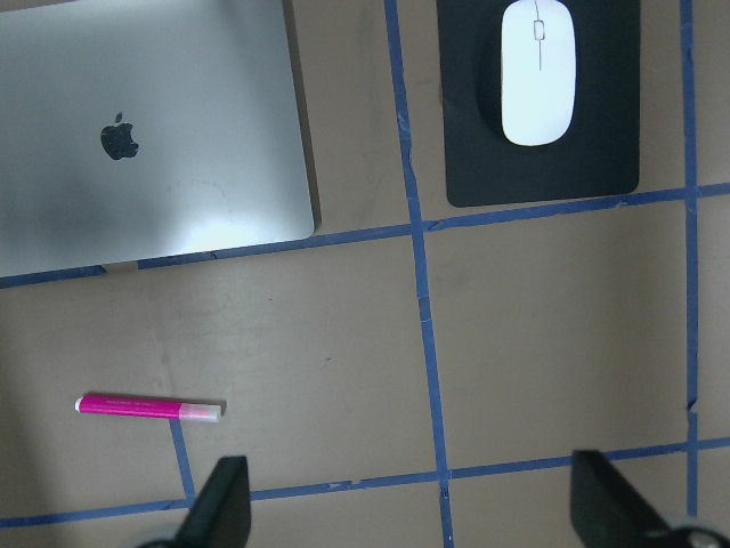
(1) Tell me the distance between the camera and the spot at (527, 95).
A) 203 mm
B) 424 mm
Solution: B) 424 mm
(2) Looking at this photo, what's the depth of the spot at (689, 315)?
A) 478 mm
B) 1093 mm
C) 723 mm
D) 316 mm
Solution: A) 478 mm
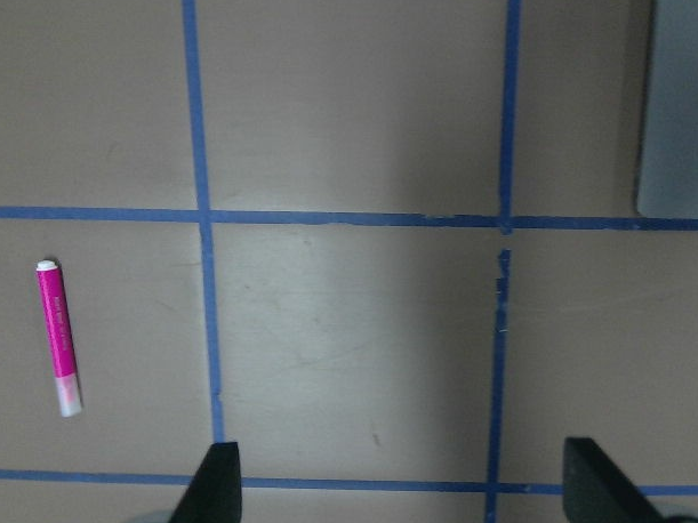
(3) Tell me the distance between the camera and the spot at (657, 493).
A) 1178 mm
B) 1916 mm
C) 445 mm
D) 724 mm
Solution: C) 445 mm
(4) Looking at this photo, what's the depth of the spot at (203, 443)?
A) 436 mm
B) 617 mm
Solution: A) 436 mm
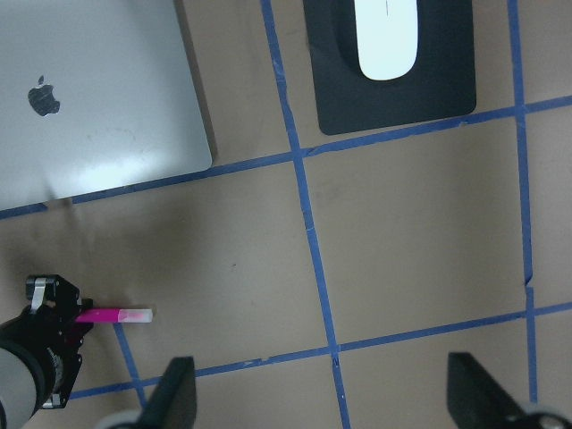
(5) Tell me the distance between the camera and the spot at (458, 311).
A) 493 mm
B) 1027 mm
Solution: A) 493 mm
(6) Looking at this photo, what's the depth of the spot at (235, 342)?
A) 500 mm
B) 1045 mm
Solution: A) 500 mm
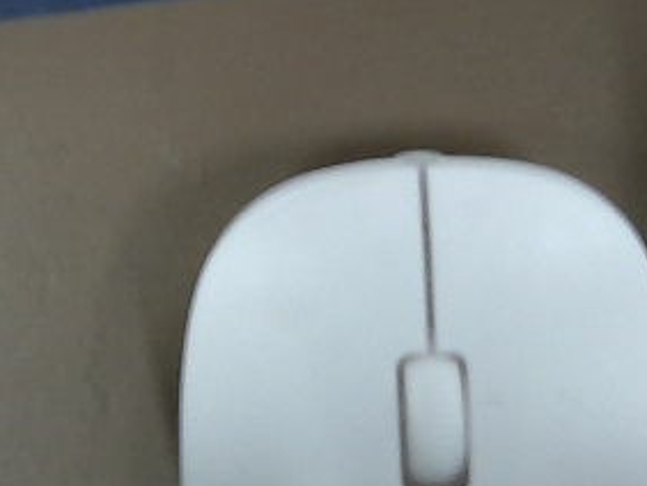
(7) Tell me the distance between the camera and the spot at (108, 450).
A) 663 mm
B) 309 mm
C) 144 mm
D) 67 mm
Solution: C) 144 mm
(8) Looking at this photo, what's the depth of the spot at (60, 163)?
A) 131 mm
B) 73 mm
C) 235 mm
D) 421 mm
Solution: A) 131 mm
